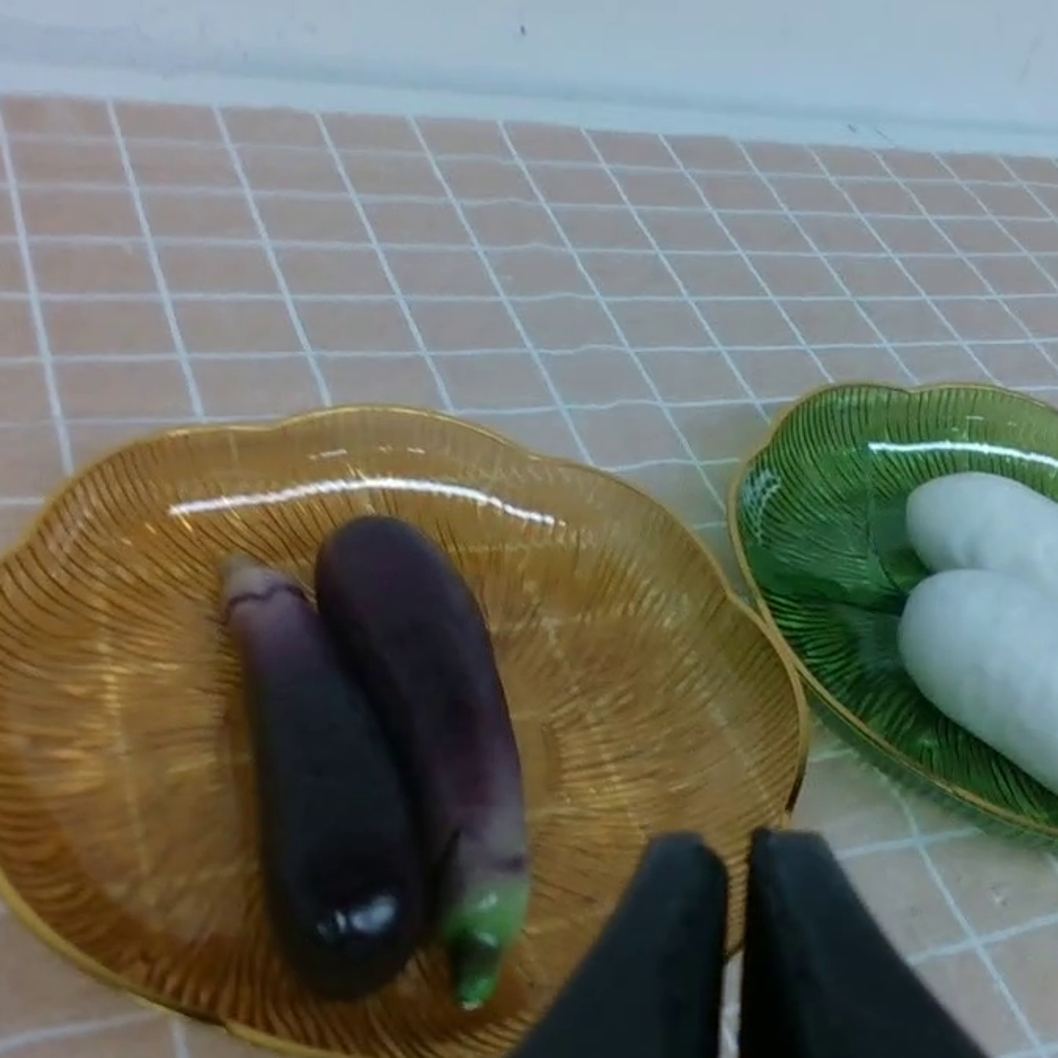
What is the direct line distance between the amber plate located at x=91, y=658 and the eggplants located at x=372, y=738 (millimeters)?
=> About 94 mm
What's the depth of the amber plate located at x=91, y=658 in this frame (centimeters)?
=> About 42.9 cm
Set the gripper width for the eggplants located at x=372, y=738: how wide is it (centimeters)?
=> About 3.8 cm
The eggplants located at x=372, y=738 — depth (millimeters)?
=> About 408 mm
